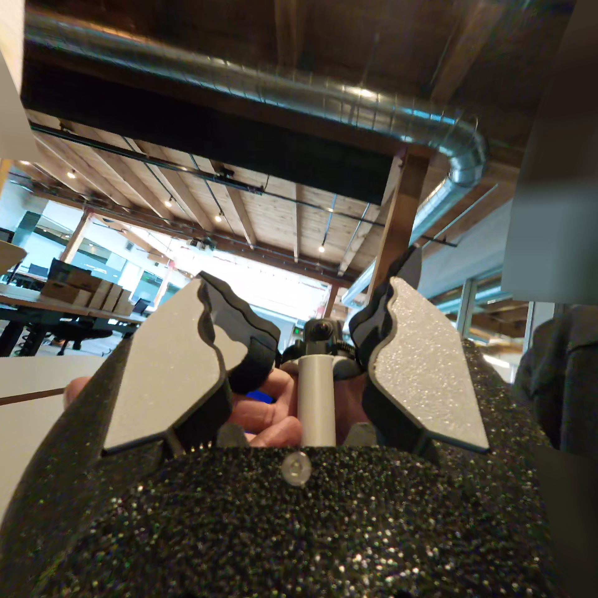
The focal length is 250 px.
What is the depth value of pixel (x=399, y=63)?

2.05m

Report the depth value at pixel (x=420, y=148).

2.12m

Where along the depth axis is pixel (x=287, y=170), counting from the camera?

2.33m

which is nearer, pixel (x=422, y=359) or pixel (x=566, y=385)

pixel (x=422, y=359)

